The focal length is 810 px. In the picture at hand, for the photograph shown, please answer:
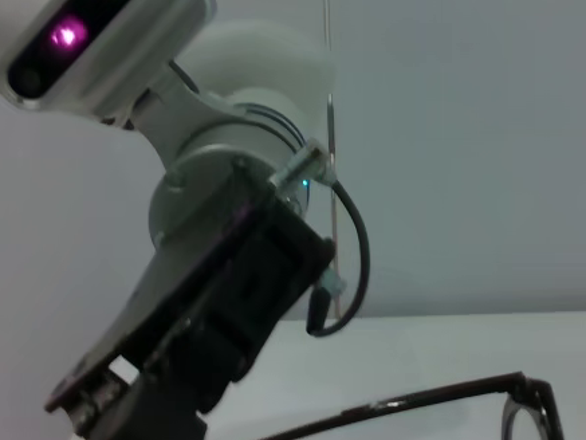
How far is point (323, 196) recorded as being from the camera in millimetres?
772

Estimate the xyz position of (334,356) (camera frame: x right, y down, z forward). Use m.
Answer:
(0.037, 0.121, 0.720)

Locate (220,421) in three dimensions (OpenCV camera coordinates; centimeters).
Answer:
(-5.5, 15.4, 62.7)

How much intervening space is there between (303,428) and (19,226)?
1.148ft

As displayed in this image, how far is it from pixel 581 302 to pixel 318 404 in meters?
0.323

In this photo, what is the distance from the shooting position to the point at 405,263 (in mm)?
794

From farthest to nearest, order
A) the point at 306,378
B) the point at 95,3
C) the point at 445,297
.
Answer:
1. the point at 445,297
2. the point at 306,378
3. the point at 95,3

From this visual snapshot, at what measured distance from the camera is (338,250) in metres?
0.792

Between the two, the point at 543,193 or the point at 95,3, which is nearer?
the point at 95,3

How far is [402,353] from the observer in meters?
0.719

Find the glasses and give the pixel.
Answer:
[535,436]

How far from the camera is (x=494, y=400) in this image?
0.640 metres

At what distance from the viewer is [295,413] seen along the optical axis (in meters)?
0.633

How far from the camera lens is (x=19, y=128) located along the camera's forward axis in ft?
2.453

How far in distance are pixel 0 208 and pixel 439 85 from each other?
1.374 ft

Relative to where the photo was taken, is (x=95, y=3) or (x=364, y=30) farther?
(x=364, y=30)

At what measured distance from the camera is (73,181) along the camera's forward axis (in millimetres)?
766

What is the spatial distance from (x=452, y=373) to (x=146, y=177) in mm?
329
